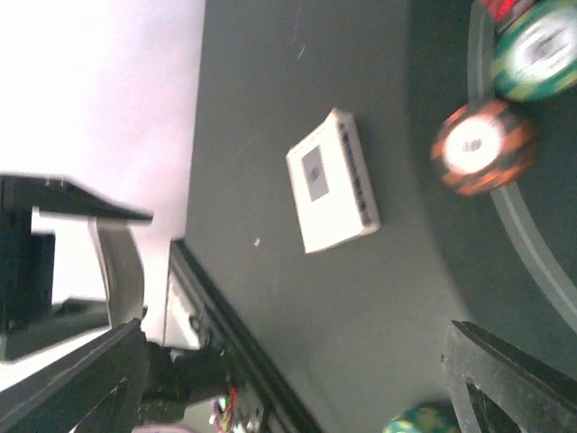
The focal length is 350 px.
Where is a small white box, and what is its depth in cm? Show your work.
Position in the image: (332, 180)
Edge pixels: (316, 127), (343, 241)
Span in the image = √((343 - 316)² + (241 - 127)²) = 117 px
Actual span ≈ 9.0 cm
Distance from the camera = focal length × actual span / span in the image = 350 × 9.0 / 117 = 26.9 cm
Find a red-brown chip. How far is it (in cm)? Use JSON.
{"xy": [483, 144], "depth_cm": 16.6}
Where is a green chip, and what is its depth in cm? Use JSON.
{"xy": [536, 53], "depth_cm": 15.2}
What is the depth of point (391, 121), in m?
0.236
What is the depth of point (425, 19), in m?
0.210
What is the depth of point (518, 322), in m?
0.172
